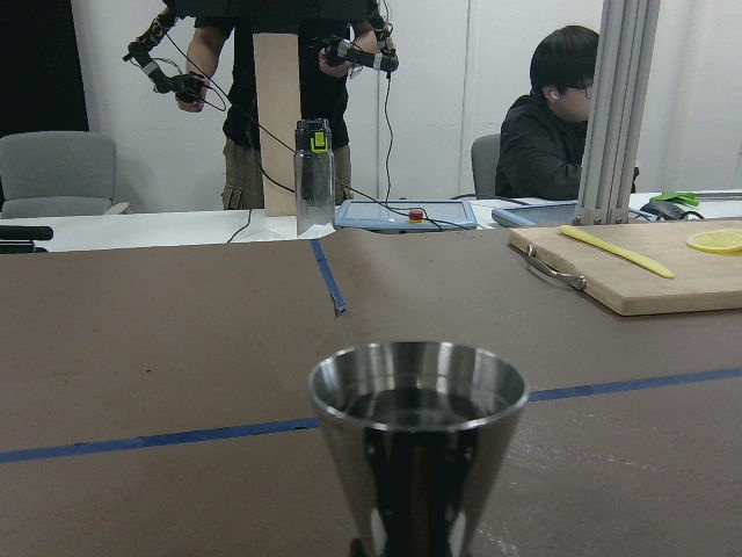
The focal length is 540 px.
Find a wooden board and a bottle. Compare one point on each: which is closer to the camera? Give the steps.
Wooden board: at (707, 283), depth ≈ 48.3 cm
Bottle: at (313, 161), depth ≈ 89.6 cm
Comparison: 48.3 < 89.6
Answer: wooden board
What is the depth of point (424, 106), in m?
2.577
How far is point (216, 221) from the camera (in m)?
1.235
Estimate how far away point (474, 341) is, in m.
0.412
